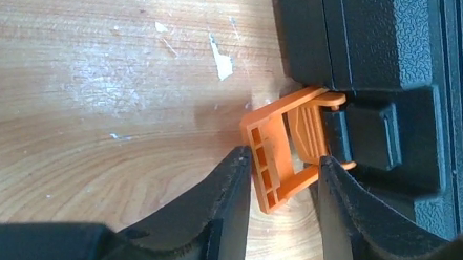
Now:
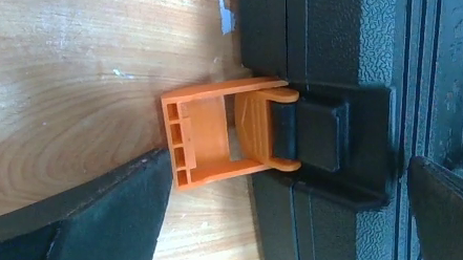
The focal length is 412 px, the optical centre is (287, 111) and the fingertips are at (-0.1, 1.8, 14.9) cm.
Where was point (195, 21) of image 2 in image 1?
[190, 73]
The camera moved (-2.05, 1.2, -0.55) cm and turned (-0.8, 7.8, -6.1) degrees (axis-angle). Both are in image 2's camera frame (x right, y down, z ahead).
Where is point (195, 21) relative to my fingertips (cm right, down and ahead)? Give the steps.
Match in image 1: (190, 73)
Lens distortion: small
Without the rotation = (190, 73) rotated by (0.8, -7.8, 6.1) degrees = (134, 52)
Parallax in x = 134 - 195 = -61 px
Pixels from centre = 134 - 287 = -153 px
Depth = (focal length * move right - pixels from centre * move ahead) / parallax = (412 * (-2.05) - (-153) * (-0.55)) / (-61) = (-844.6 - 84.15) / (-61) = -928.75 / (-61) = 15.2 cm
Right of the camera = (x - centre x) * depth / focal length = (195 - 287) * 15.2 / 412 = -3.4 cm
Down from the camera = (y - centre y) * depth / focal length = (21 - 111) * 15.2 / 412 = -3.3 cm
From the fingertips = (right, down, depth) - fingertips = (-3.4, -3.3, 15.2) - (-0.1, 1.8, 14.9) = (-3.3, -5.1, 0.3) cm
Between the fingers? no
